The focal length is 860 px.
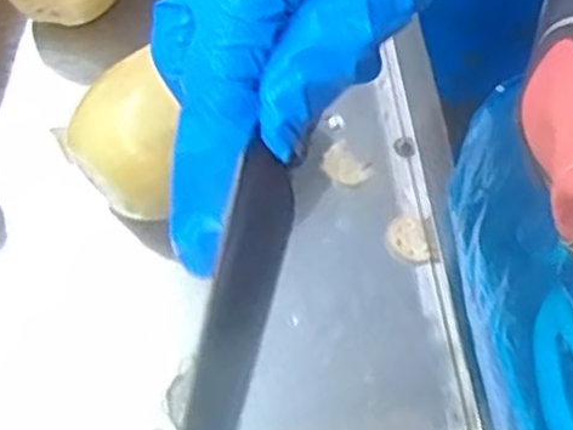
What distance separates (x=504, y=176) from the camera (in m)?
0.359

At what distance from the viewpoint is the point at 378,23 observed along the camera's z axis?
21.7 centimetres

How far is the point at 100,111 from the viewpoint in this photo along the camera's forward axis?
401 millimetres

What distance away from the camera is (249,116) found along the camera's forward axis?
21.7cm

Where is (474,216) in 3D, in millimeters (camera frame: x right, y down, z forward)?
(81, 0, 367)

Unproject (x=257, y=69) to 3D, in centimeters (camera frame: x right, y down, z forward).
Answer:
(-0.7, -3.7, 21.5)

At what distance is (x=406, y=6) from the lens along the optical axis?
218 millimetres

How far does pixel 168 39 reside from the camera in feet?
0.765

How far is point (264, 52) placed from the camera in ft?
0.704

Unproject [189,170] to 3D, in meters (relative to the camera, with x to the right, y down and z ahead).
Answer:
(-0.025, -0.012, 0.226)

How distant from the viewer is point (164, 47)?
23.6 cm

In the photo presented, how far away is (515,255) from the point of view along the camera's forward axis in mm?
331
